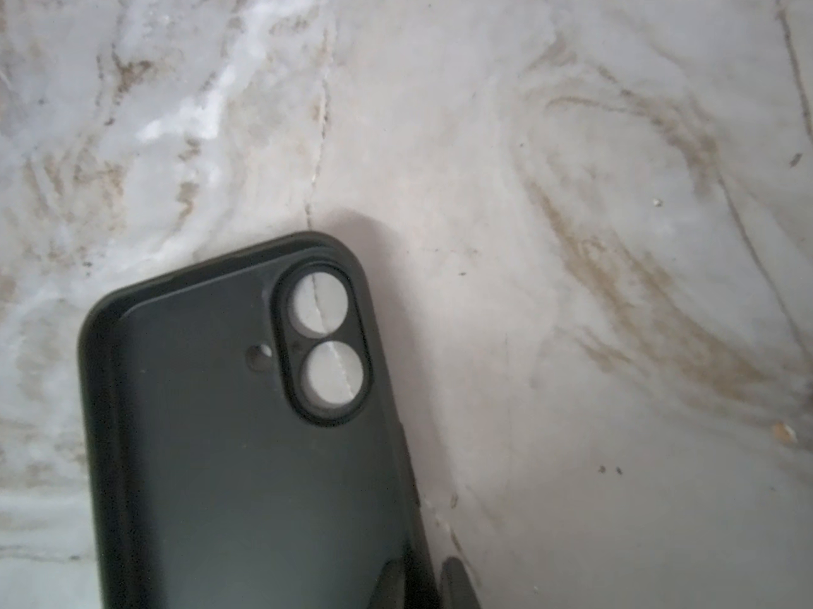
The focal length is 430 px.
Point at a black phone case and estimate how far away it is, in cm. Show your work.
Location: (258, 505)
Edge pixels: (93, 500), (410, 465)
Apparent size = √((410 − 93)² + (500 − 465)²) = 319 px
Actual size ≈ 7.8 cm
Distance = focal length × actual size / apparent size = 430 × 7.8 / 319 = 10.5 cm
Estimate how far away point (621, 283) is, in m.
0.106
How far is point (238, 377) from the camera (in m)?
0.109
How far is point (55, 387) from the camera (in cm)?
11.5
